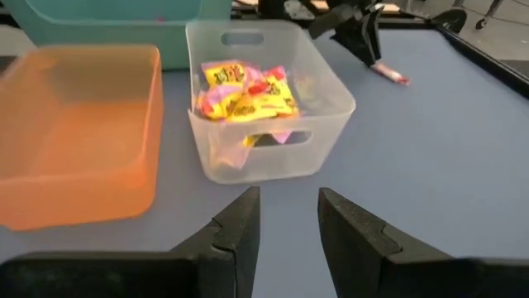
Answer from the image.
- Where is the orange bin at [81, 94] relative to my fingertips, in my own frame?
- Left by 22.8 centimetres; up by 0.7 centimetres; forward by 21.9 centimetres.
